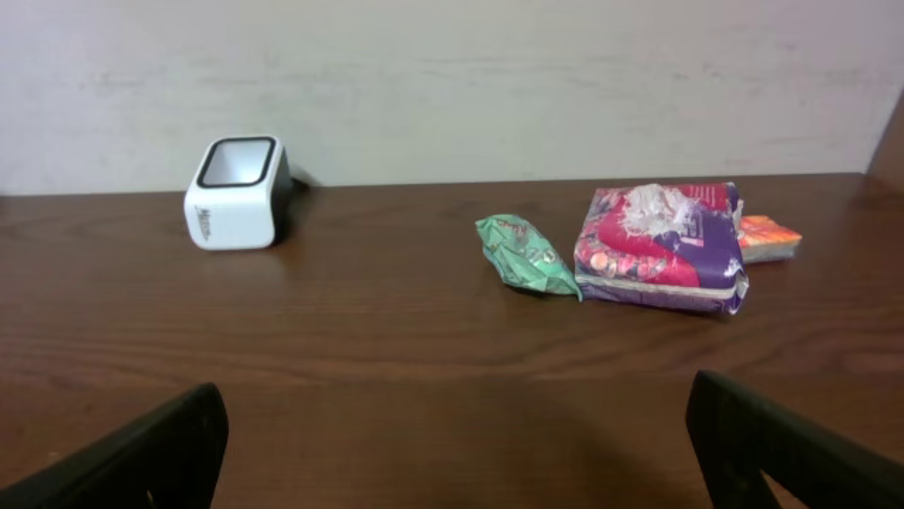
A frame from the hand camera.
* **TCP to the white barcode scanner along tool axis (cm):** 36.4
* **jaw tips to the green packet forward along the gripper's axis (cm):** 29.0
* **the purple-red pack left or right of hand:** right
